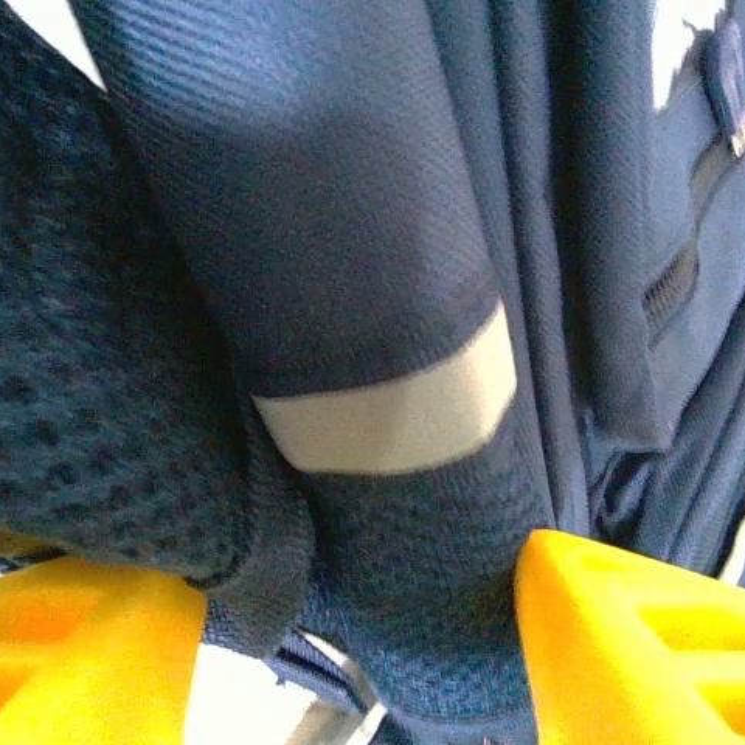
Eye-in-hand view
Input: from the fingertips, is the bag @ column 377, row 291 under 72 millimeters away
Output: Yes
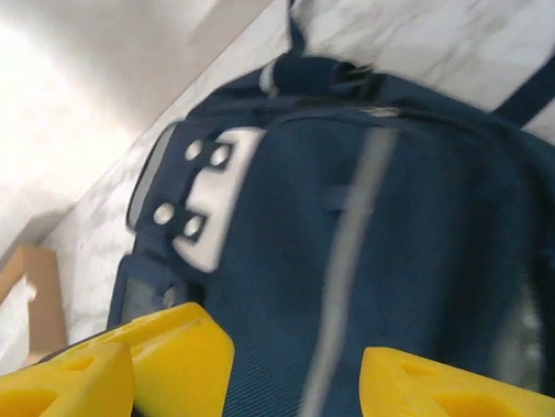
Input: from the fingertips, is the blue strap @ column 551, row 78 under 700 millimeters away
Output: Yes
